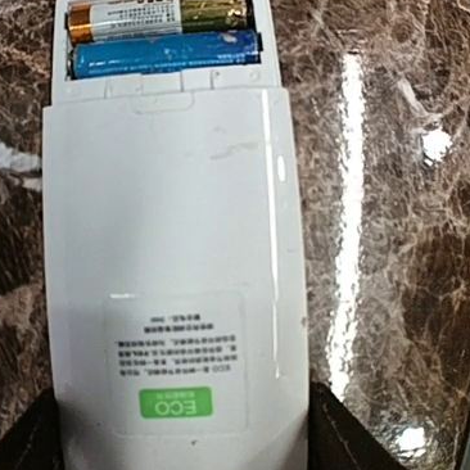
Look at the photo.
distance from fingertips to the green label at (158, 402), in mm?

Something like 16 millimeters.

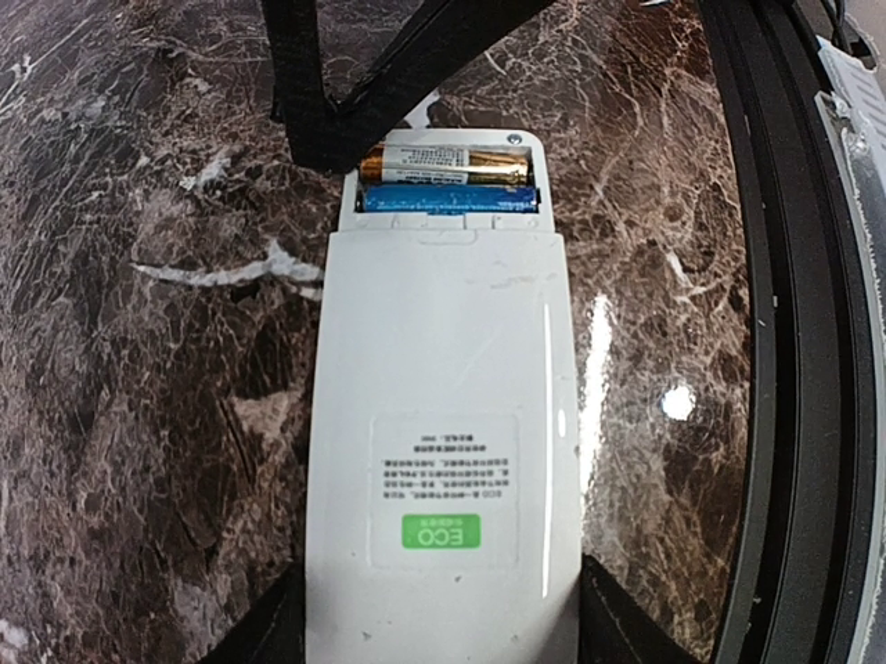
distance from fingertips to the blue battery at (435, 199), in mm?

Something like 88 millimeters.

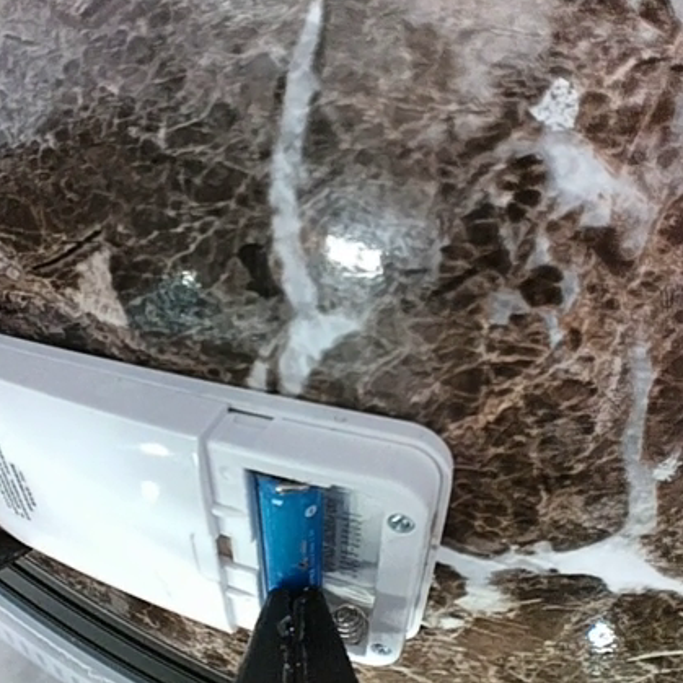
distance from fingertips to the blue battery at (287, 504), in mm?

Something like 28 millimeters.

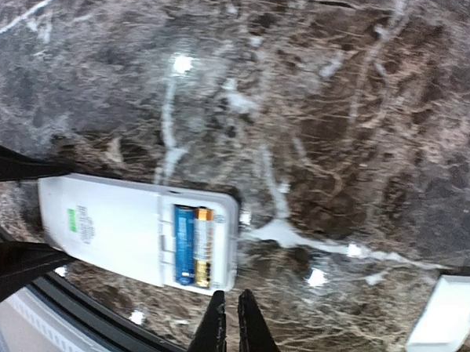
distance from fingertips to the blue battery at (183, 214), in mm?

Something like 49 millimeters.

